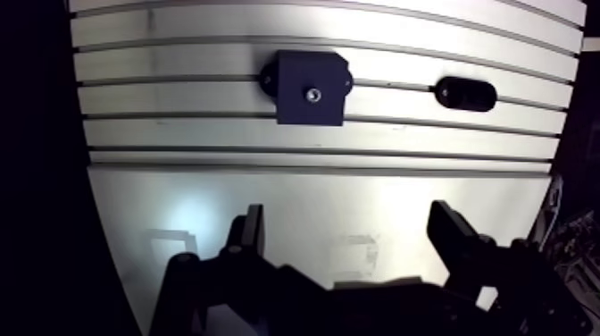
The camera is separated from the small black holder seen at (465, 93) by forty-one centimetres.
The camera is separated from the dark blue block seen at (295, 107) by thirty-seven centimetres.
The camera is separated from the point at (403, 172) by forty-nine centimetres.
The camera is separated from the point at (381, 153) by forty-eight centimetres.
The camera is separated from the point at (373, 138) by forty-seven centimetres.
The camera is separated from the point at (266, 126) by forty-five centimetres.
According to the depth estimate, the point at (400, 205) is fifty-one centimetres from the camera.
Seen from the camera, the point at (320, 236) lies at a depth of fifty-three centimetres.
